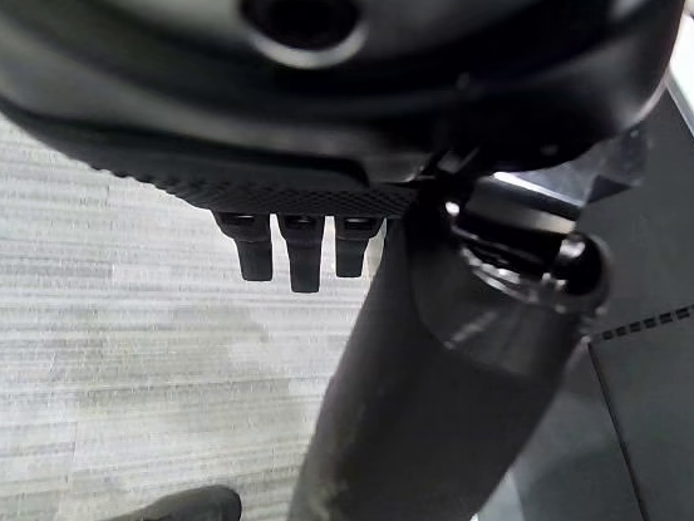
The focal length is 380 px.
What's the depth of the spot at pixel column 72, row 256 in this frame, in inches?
21.9 inches
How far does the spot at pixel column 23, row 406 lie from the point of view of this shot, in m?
0.475 meters
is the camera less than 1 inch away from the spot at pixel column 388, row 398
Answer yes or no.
No
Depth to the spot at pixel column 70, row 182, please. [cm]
59.5 centimeters
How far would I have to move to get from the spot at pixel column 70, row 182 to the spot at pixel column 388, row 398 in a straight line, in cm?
70.0 centimeters
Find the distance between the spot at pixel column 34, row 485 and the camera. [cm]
45.0 centimeters
